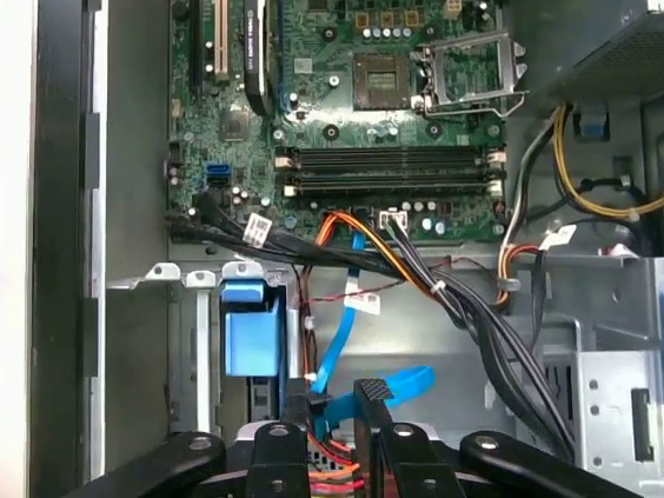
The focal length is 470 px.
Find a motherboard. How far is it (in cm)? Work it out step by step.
Location: (345, 68)
Endpoints: (171, 80), (512, 89)
Span in the image = √((512 − 171)² + (89 − 80)²) = 341 px
Real span ≈ 24.3 cm
Distance from the camera = focal length × real span / span in the image = 470 × 24.3 / 341 = 33.5 cm
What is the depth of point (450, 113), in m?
0.331
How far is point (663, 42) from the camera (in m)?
0.228
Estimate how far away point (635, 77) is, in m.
0.274
